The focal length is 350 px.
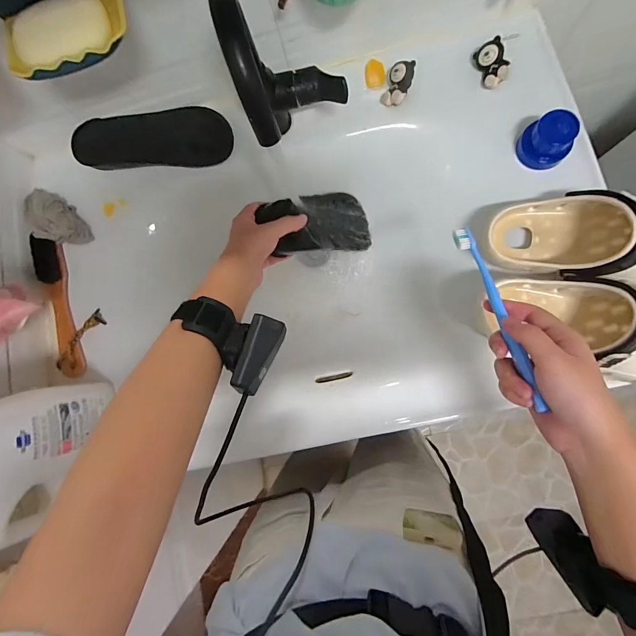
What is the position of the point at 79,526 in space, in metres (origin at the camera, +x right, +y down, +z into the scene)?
(-0.127, 0.109, 0.193)

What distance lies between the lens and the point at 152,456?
0.754ft

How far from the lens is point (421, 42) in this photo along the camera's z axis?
0.474 meters

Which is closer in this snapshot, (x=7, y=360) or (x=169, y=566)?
(x=7, y=360)

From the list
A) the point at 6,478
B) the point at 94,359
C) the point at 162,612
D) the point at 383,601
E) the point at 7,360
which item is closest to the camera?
the point at 383,601

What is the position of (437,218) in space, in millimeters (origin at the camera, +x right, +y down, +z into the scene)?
(182, -155, 520)

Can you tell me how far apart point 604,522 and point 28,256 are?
708mm

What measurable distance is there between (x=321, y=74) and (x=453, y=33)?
0.717 feet

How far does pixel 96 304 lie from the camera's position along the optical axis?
52.3 cm

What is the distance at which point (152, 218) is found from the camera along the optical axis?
0.553m

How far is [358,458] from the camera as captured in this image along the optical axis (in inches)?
25.48

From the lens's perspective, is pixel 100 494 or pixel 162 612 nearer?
pixel 100 494

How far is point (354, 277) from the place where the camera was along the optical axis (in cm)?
60.4

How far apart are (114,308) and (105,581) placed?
429 millimetres

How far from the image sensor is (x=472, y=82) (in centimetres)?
46.0

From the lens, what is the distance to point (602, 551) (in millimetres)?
246

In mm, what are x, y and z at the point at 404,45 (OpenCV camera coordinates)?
(127, -399, 479)

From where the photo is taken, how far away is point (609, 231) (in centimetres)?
41.4

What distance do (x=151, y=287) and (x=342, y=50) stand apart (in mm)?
459

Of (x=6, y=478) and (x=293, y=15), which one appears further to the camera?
(x=293, y=15)

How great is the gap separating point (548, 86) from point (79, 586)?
0.657 meters

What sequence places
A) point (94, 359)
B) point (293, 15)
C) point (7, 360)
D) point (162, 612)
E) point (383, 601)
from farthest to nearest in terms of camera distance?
point (162, 612) > point (94, 359) > point (7, 360) > point (293, 15) > point (383, 601)

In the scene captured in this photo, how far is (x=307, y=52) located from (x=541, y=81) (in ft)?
1.035
